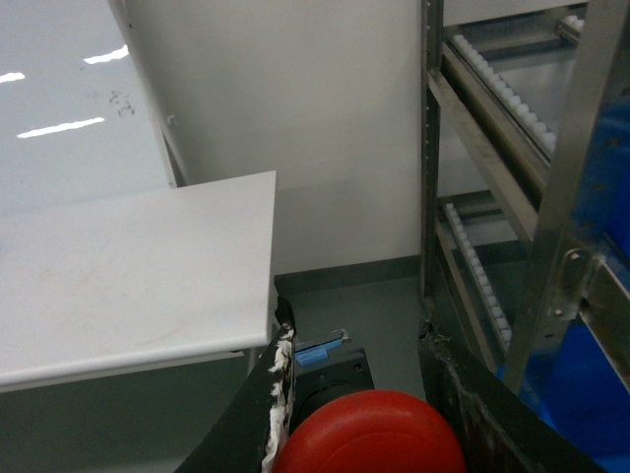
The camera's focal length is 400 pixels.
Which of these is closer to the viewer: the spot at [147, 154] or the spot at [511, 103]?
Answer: spot at [511, 103]
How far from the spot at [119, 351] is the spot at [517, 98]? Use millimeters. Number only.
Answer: 849
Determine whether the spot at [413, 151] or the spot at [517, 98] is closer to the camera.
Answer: spot at [517, 98]
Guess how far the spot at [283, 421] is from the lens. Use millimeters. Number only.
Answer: 74
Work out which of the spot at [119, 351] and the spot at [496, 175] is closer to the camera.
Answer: spot at [119, 351]
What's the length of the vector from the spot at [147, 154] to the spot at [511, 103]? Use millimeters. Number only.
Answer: 790
